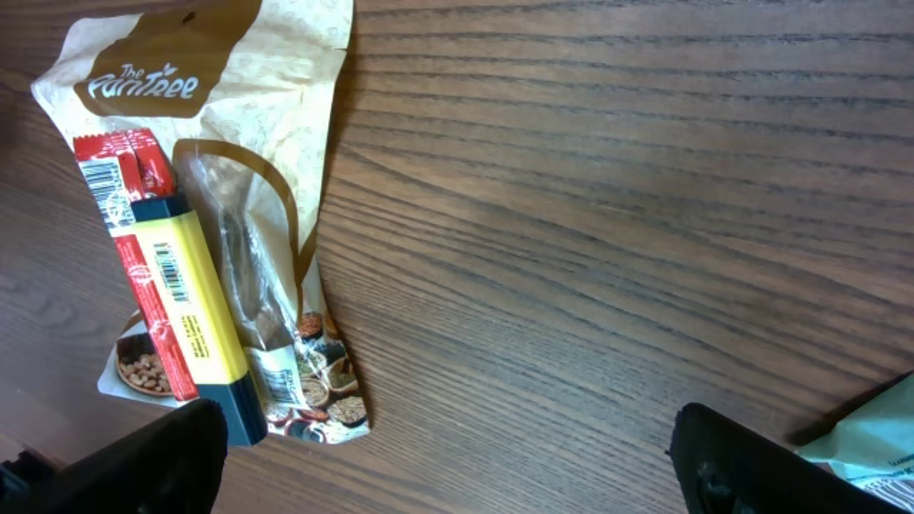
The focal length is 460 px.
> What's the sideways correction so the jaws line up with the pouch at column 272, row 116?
left by 0.069 m
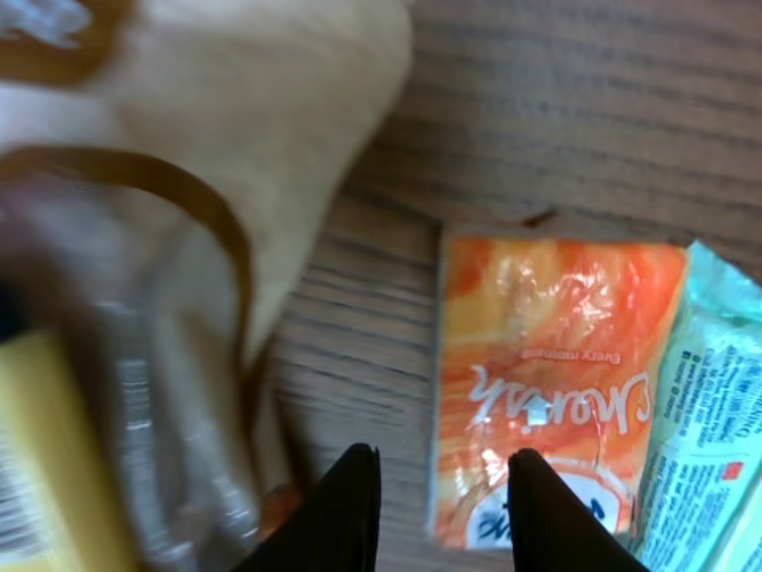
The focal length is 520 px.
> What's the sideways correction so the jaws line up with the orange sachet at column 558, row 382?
right by 0.025 m
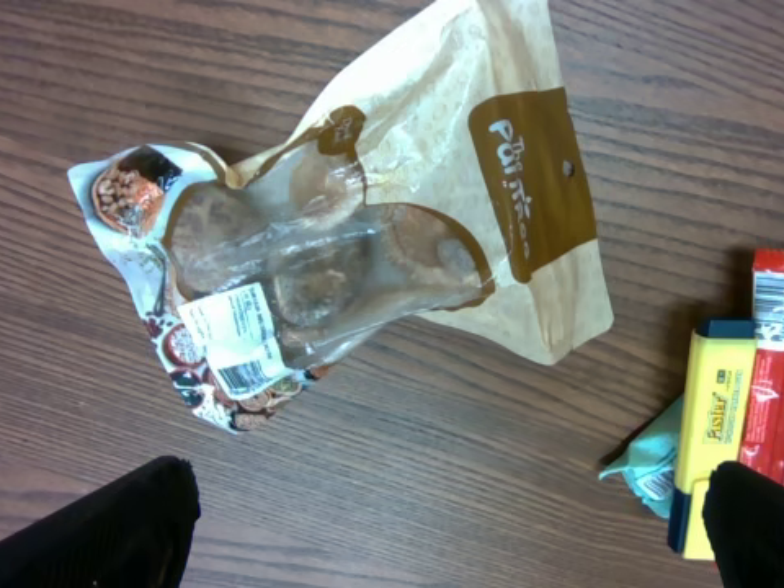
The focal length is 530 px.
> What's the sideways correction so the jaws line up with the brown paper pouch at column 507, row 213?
right by 0.019 m
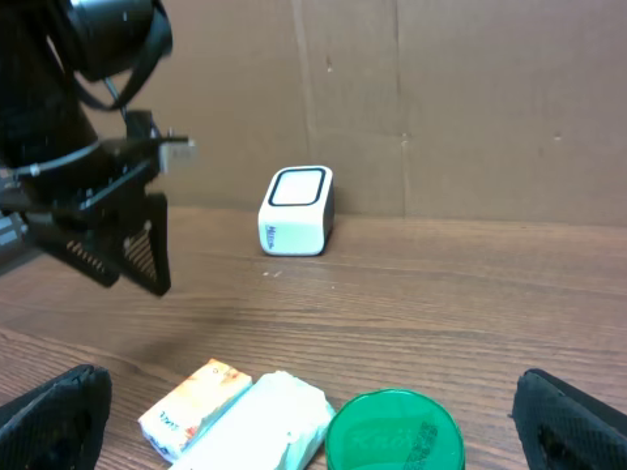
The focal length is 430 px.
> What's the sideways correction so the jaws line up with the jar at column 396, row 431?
right by 0.040 m
